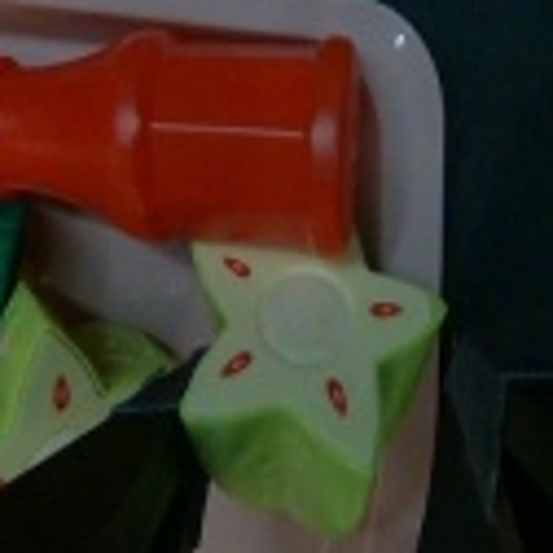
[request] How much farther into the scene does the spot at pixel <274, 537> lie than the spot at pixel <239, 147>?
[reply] ~4.5 centimetres.
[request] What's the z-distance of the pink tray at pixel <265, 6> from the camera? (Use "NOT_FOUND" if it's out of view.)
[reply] ~12.8 centimetres.
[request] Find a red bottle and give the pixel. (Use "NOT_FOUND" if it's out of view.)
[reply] <168, 138>
